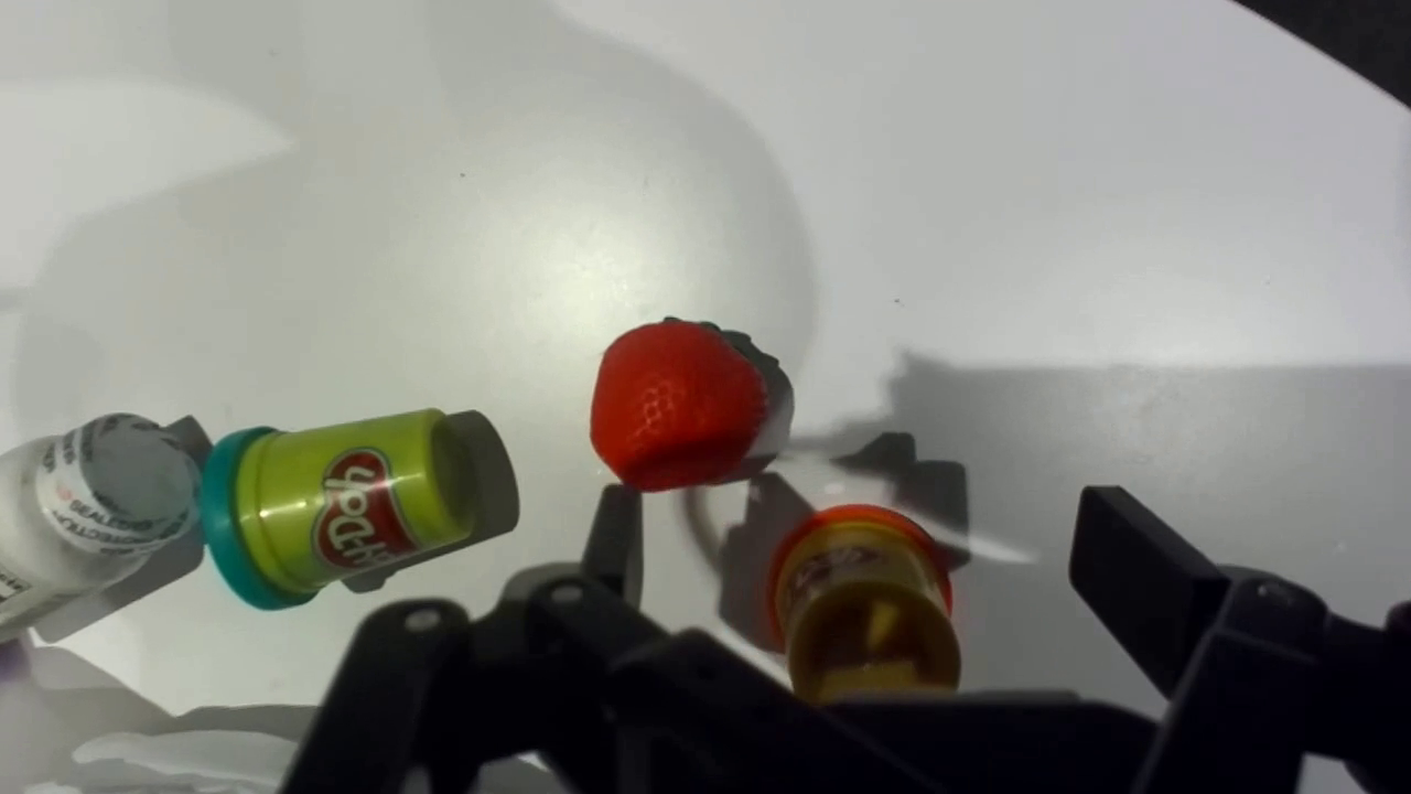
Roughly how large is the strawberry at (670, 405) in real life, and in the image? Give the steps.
Physical size ≈ 4.4 cm
Opposite edges: (592, 405), (766, 405)
Apparent size = 766 - 592 = 174 px
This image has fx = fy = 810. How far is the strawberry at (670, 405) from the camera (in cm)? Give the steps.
Depth = focal length * physical size / apparent size = 810 * 4.4 / 174 = 20.5 cm
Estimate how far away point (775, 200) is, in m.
0.229
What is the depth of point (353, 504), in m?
0.209
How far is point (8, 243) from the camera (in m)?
0.258
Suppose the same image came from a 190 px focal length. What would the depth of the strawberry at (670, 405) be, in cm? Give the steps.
Depth = focal length * physical size / apparent size = 190 * 4.4 / 174 = 4.8 cm
